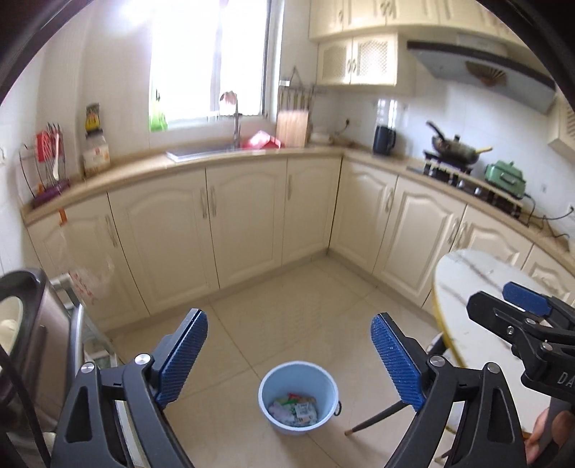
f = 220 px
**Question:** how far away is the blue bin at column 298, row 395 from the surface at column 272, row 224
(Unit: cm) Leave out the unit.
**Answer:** 85.7

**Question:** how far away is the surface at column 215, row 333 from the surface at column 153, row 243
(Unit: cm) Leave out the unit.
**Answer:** 55.1

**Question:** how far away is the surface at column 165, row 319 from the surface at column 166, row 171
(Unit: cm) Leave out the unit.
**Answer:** 78.7

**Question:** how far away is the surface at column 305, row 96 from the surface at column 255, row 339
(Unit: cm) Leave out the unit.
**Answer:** 176.7

